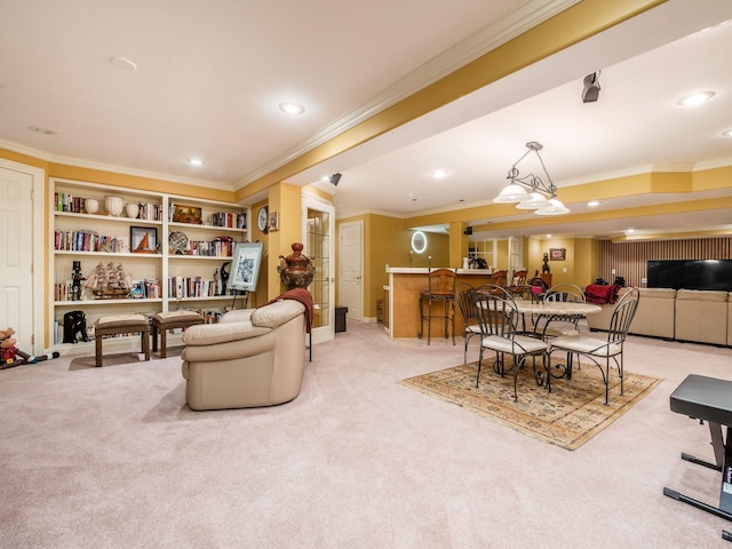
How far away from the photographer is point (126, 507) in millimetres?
1506

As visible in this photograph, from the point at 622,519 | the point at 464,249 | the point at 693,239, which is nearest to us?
the point at 622,519

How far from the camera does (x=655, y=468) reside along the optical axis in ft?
5.98

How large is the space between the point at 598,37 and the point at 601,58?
218mm

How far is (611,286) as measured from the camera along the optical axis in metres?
5.59

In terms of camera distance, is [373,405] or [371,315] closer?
[373,405]

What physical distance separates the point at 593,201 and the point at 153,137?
586 cm

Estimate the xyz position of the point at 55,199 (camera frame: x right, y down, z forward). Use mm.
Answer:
(-3904, -942, 4141)

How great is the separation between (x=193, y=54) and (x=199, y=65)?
12 centimetres

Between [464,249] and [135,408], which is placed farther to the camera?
[464,249]

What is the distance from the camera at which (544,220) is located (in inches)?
266

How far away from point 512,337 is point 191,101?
131 inches

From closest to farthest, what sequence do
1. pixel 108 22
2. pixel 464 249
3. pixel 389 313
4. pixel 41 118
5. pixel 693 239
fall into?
pixel 108 22 < pixel 41 118 < pixel 389 313 < pixel 464 249 < pixel 693 239

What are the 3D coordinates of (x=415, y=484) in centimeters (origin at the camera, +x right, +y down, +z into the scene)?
(25, 107, 167)

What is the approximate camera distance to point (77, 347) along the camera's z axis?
13.9 feet

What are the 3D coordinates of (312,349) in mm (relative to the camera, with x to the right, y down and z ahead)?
(-732, 1031, 4531)

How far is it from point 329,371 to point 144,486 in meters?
2.03

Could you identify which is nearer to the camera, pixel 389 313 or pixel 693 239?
pixel 389 313

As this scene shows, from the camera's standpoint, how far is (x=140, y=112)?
291 cm

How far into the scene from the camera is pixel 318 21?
71.9 inches

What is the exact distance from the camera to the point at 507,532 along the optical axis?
1.37 meters

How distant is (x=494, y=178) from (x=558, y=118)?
1915 mm

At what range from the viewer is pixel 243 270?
193 inches
